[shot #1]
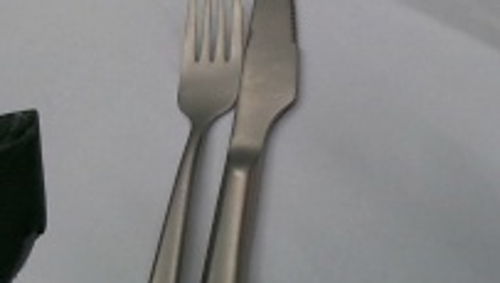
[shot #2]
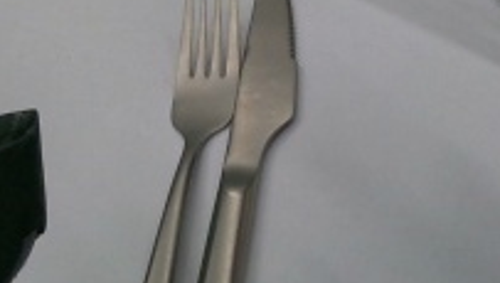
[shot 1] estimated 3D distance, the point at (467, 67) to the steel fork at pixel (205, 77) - 9 centimeters
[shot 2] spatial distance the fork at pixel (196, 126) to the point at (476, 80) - 10 centimeters
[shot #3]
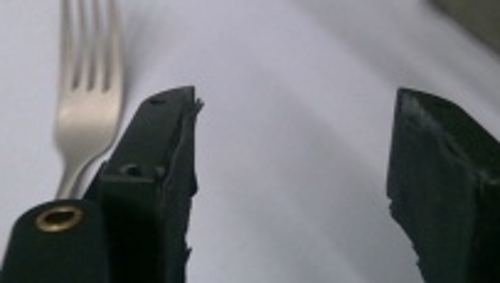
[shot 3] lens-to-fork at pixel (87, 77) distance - 19 centimeters
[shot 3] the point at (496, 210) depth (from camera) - 7 centimeters
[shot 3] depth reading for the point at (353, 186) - 17 centimeters
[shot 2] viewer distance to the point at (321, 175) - 17 centimeters
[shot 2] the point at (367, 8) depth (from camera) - 21 centimeters
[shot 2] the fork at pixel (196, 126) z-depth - 18 centimeters
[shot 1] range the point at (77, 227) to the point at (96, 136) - 3 centimeters
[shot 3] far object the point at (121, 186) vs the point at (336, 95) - the point at (336, 95)
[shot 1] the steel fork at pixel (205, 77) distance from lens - 20 centimeters
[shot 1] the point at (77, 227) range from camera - 17 centimeters
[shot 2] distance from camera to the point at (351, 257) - 15 centimeters
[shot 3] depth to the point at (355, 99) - 17 centimeters
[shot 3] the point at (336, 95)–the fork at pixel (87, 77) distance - 9 centimeters
